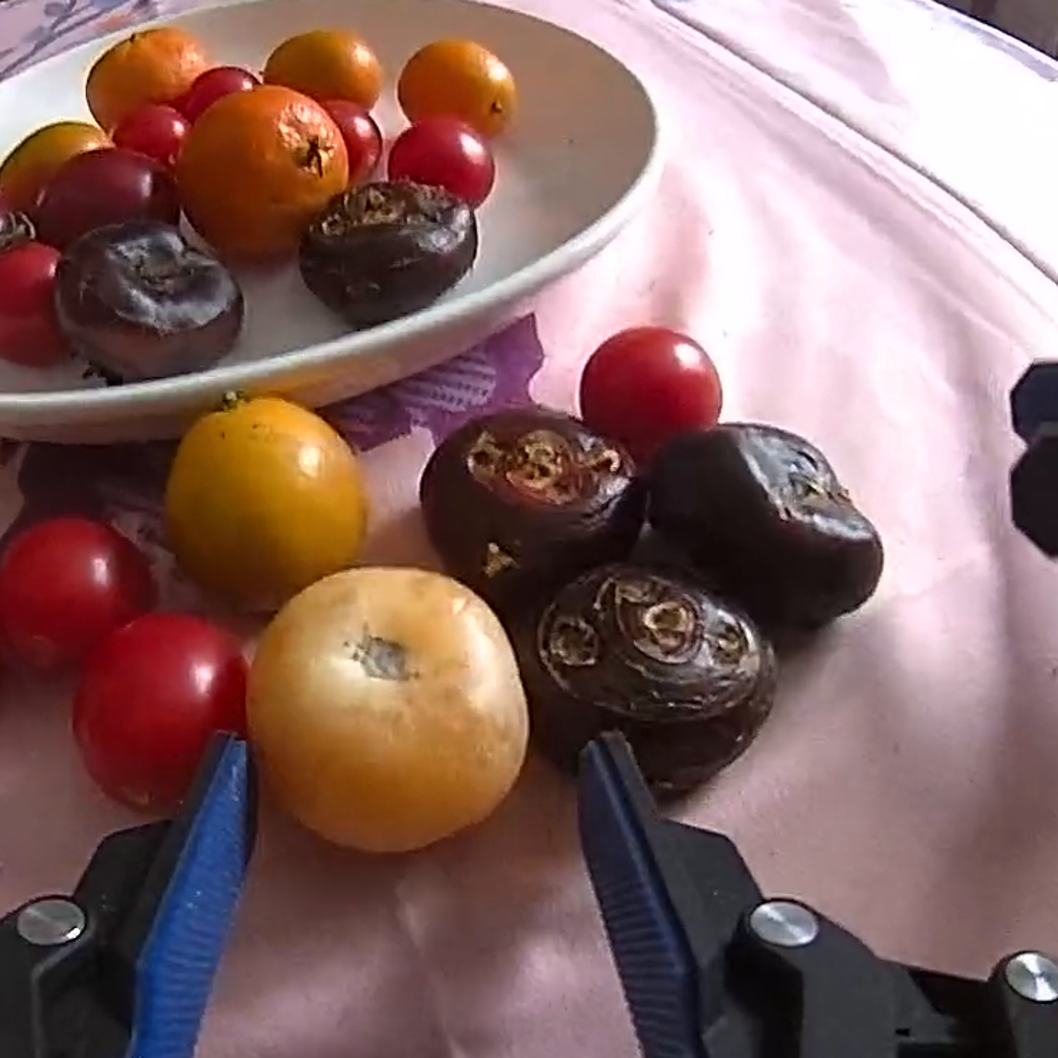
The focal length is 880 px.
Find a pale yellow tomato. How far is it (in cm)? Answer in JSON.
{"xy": [384, 693], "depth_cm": 11.8}
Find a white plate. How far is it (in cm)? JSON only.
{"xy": [583, 144], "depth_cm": 24.7}
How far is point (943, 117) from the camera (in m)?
0.300
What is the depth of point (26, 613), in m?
0.142
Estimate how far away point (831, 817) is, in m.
0.129
